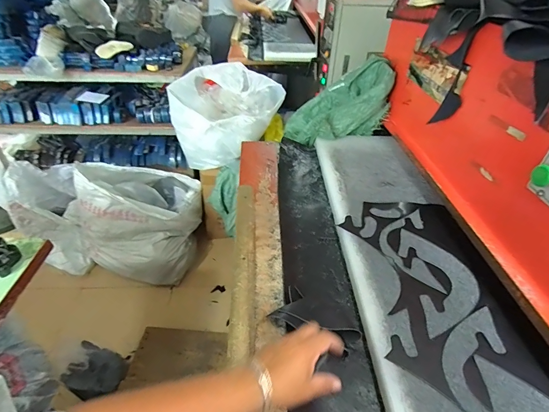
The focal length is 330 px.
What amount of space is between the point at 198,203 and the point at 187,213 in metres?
0.087

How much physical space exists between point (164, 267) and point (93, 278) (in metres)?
0.400

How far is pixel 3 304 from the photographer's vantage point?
0.883 m

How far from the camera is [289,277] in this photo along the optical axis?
65.4 centimetres

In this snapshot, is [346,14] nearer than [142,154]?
Yes

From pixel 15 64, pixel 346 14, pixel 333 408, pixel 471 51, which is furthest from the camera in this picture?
pixel 15 64

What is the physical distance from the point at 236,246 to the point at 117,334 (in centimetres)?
148.5

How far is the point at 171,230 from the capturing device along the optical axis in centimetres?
180.4

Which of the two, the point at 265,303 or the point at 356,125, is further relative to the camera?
the point at 356,125

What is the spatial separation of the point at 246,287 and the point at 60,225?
1.616 metres

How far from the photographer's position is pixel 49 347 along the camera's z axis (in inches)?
63.33

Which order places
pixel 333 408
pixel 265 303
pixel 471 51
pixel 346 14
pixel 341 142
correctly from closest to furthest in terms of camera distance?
pixel 333 408 → pixel 265 303 → pixel 471 51 → pixel 341 142 → pixel 346 14

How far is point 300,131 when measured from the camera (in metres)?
1.162

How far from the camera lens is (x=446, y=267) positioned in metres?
0.658

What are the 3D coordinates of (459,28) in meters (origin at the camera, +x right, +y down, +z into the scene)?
(0.383, -0.368, 0.681)

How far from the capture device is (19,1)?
170.9cm

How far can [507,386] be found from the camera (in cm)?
48.3

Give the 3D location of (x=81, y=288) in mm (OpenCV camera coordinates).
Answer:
(-1004, 432, 1715)

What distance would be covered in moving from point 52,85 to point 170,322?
140.5 centimetres

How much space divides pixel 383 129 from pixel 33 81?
164.2 cm

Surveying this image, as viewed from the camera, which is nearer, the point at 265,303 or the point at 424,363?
the point at 424,363

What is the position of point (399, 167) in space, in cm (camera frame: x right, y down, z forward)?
(36.3, -11.1, 95.4)

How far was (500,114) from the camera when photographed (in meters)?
0.604
